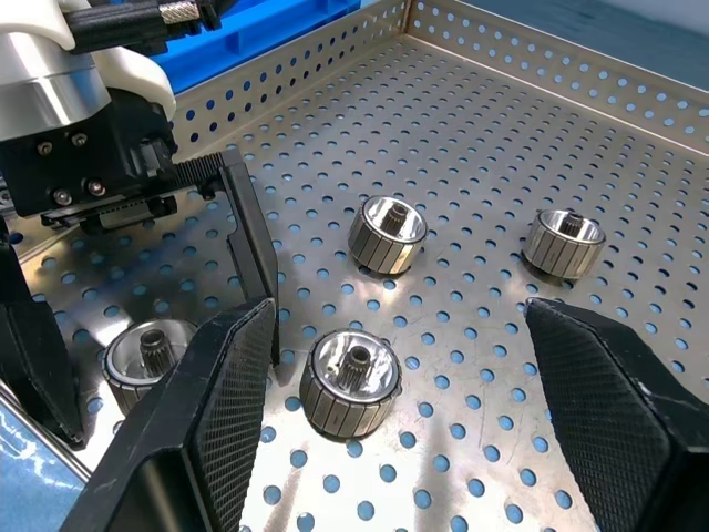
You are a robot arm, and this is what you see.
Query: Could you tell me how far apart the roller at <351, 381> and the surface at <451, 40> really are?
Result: About 34.0 centimetres.
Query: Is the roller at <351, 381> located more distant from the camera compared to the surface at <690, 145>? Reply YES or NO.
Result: NO.
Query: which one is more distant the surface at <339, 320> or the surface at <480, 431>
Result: The surface at <339, 320>.
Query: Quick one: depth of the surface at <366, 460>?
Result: About 16.5 centimetres.
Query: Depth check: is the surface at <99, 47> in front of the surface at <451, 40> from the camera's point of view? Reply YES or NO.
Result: YES.
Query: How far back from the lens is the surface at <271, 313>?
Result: About 10.0 centimetres.
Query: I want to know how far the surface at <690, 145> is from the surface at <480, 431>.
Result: About 30.5 centimetres.
